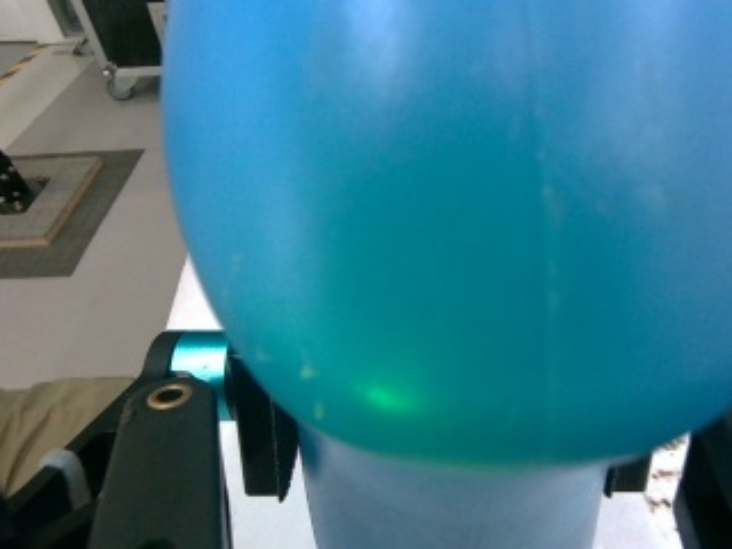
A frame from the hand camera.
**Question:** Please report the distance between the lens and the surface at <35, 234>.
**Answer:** 124.2 centimeters

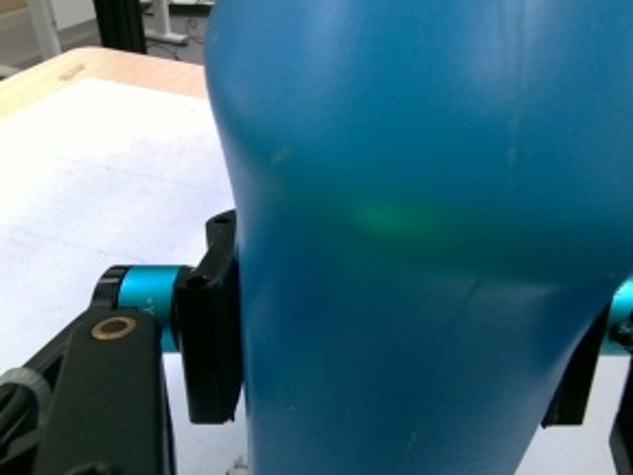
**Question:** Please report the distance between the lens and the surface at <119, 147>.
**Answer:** 33.7 centimeters

